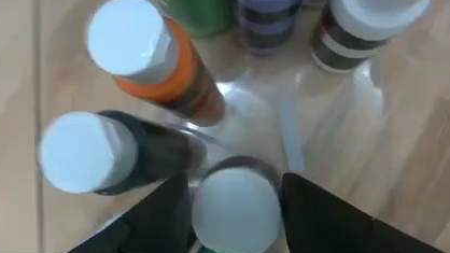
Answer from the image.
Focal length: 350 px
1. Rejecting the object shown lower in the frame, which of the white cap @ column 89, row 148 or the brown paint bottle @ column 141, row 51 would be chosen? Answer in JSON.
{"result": "the brown paint bottle"}
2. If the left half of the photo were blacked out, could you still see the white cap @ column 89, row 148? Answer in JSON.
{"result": "no"}
